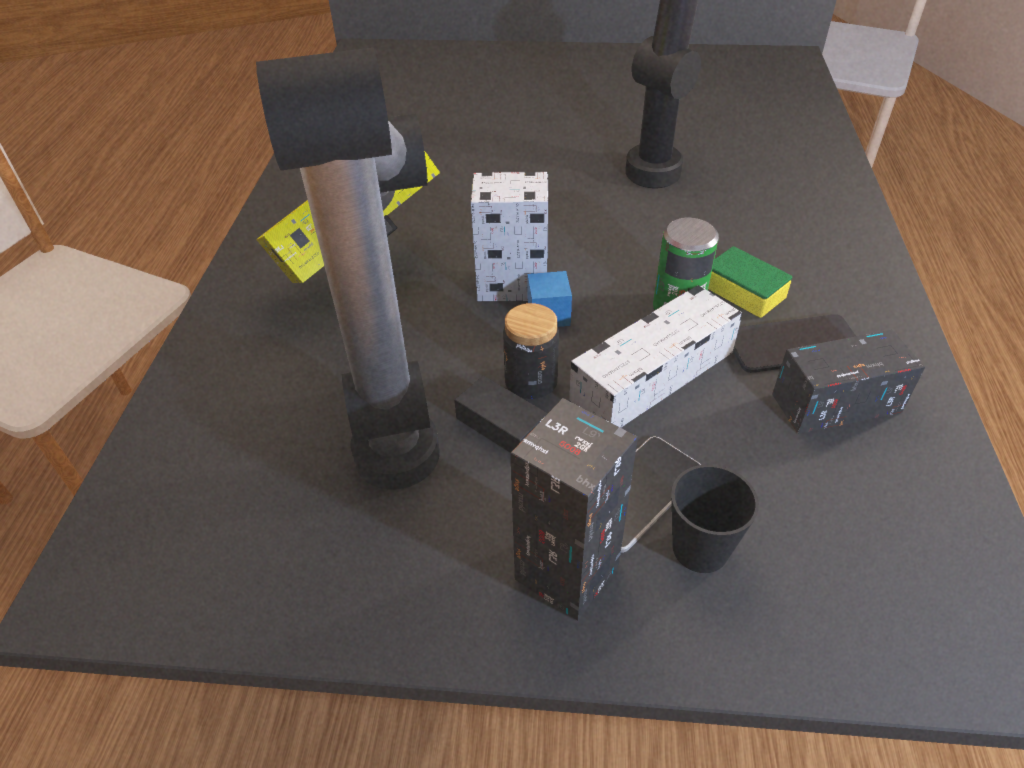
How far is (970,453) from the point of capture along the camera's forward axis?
0.85m

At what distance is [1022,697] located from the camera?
664 mm

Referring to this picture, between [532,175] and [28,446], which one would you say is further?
[28,446]

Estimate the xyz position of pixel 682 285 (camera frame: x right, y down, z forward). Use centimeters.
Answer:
(20.9, -12.1, 95.5)

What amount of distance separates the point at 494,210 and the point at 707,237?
25.7 centimetres

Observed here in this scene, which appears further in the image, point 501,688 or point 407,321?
point 407,321

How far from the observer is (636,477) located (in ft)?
2.70

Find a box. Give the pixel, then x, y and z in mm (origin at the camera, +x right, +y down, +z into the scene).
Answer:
(846,380), at (355, -4, 825)

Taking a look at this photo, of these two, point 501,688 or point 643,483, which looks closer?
point 501,688

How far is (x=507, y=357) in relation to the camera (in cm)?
88.2

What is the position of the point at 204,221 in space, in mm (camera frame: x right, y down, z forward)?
(-1025, -542, 2593)

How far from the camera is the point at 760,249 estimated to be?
3.638 feet

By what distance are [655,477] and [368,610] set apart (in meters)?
0.32

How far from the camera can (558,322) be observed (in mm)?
999

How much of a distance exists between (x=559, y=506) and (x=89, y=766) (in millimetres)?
1268

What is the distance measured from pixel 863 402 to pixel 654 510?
0.893 ft

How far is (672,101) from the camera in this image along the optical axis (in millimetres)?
1139

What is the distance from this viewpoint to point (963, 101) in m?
3.06
